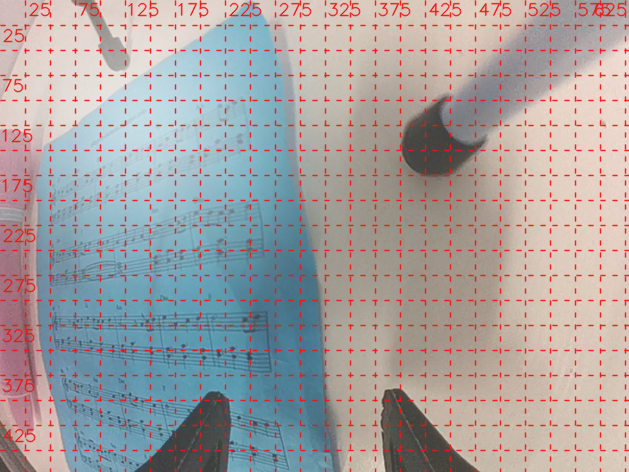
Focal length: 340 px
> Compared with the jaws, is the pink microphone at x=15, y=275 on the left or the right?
left
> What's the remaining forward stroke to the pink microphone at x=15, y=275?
9.2 cm
